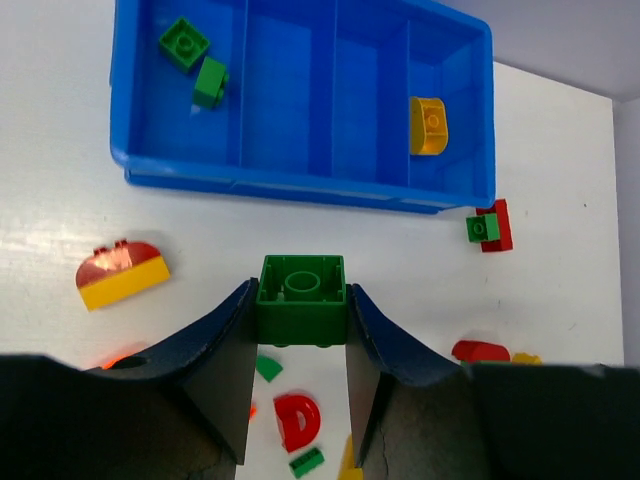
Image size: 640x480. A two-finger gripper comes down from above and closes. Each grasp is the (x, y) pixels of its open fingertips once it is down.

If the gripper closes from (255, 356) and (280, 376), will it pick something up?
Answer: Yes

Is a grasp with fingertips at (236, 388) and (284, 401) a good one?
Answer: No

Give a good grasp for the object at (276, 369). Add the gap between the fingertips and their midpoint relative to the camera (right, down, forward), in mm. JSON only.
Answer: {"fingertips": [[254, 385], [280, 350]], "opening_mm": 40, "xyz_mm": [-49, 119, 373]}

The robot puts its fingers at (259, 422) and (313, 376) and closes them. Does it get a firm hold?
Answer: No

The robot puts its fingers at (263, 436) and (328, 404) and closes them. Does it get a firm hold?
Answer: Yes

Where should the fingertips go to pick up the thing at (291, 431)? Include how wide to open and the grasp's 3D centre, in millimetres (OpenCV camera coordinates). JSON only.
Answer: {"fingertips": [[269, 451], [318, 391]], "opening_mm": 71, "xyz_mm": [-23, 174, 379]}

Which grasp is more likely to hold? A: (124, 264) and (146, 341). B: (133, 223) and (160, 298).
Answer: B

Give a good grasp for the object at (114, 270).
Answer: [[106, 233], [137, 305]]

